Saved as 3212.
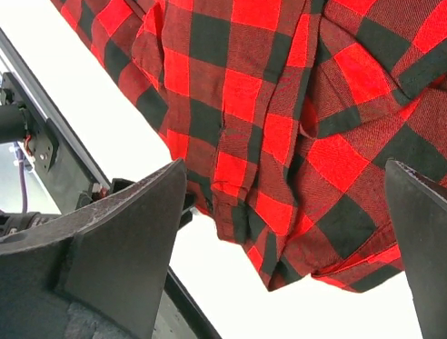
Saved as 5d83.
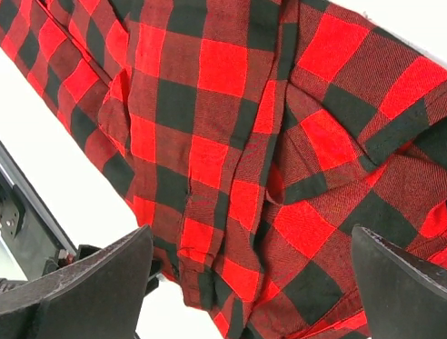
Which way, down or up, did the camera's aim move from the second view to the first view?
down
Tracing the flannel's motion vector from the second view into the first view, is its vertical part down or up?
up
